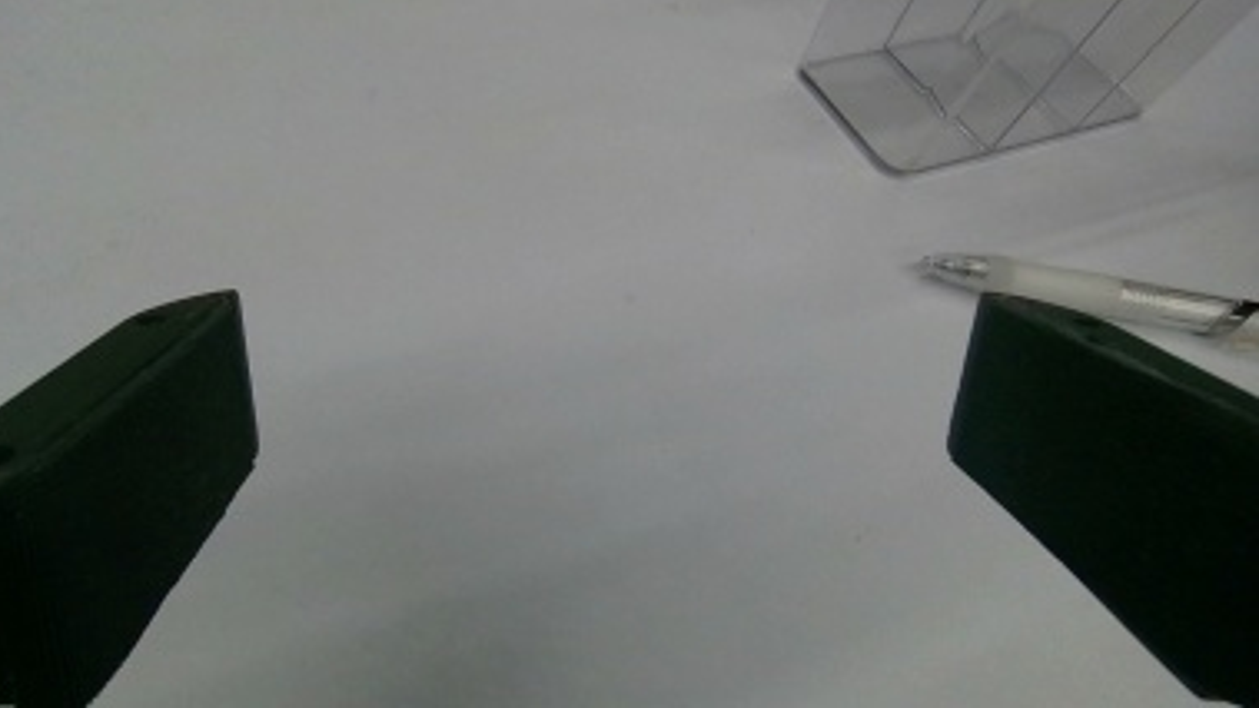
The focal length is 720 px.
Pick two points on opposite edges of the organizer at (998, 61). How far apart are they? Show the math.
Real span ~ 13.2 cm
Opposite edges: (808, 43), (1214, 43)
Apparent span = 1214 - 808 = 406 px
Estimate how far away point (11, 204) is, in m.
0.188
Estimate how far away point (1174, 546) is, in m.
0.068
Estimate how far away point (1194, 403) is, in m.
0.066
